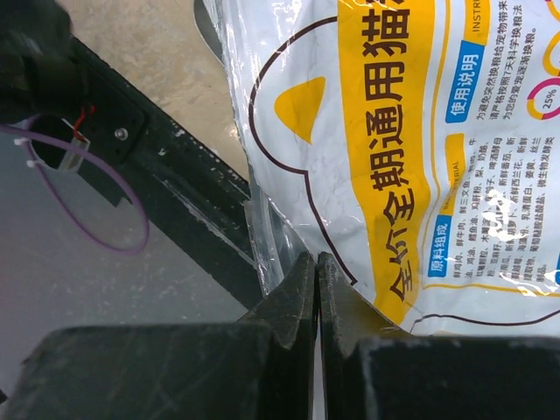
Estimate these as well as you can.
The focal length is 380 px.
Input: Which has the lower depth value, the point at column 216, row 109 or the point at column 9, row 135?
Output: the point at column 216, row 109
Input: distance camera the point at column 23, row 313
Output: about 56.3 cm
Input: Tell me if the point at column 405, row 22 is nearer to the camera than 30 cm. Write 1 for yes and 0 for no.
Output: 1
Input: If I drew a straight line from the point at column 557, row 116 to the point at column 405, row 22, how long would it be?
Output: about 8.8 cm
